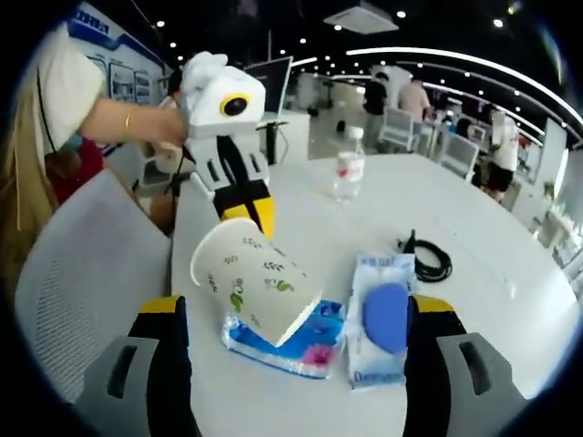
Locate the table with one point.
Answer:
[492, 273]

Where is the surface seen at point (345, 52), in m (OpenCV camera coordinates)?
(1.298, -4.210, 3.558)

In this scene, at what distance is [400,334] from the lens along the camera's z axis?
18.1cm

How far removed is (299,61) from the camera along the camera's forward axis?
4.03m

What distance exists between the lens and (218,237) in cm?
12.4

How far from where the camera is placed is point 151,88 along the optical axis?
2.40 meters

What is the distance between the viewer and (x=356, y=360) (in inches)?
6.25

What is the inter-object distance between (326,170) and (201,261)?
1.771 ft

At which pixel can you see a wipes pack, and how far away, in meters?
[383, 328], 0.192 meters

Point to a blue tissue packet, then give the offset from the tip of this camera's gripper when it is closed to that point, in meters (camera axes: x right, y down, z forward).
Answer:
(310, 341), offset (0.005, 0.089, 0.057)

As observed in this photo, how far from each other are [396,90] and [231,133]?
11.565 ft

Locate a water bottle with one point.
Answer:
(349,173)

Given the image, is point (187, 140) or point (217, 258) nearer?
point (217, 258)

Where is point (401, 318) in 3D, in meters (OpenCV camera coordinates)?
(0.139, 0.136, 0.201)

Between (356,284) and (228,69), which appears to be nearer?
(228,69)

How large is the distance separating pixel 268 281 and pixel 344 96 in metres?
5.20

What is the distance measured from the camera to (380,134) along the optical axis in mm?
2420

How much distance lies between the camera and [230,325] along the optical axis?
0.20 metres

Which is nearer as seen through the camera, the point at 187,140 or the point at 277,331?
the point at 277,331

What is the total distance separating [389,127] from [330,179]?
2423mm

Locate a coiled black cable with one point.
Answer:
(428,259)

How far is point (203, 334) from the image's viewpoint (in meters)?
0.19
